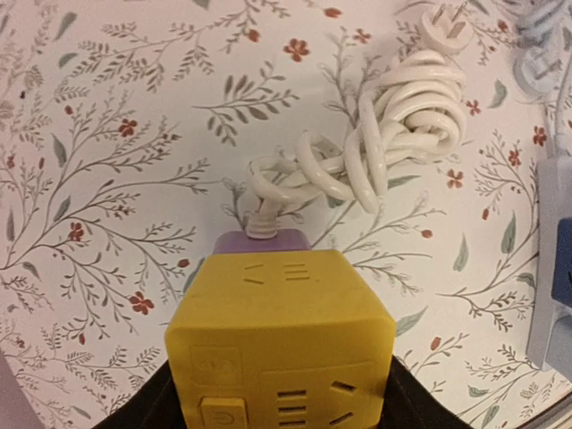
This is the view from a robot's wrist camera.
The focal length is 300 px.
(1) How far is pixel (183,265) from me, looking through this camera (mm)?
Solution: 195
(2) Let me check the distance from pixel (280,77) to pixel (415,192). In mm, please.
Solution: 114
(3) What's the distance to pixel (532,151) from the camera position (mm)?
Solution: 177
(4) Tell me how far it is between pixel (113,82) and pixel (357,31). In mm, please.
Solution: 178
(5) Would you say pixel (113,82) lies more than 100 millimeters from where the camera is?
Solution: yes
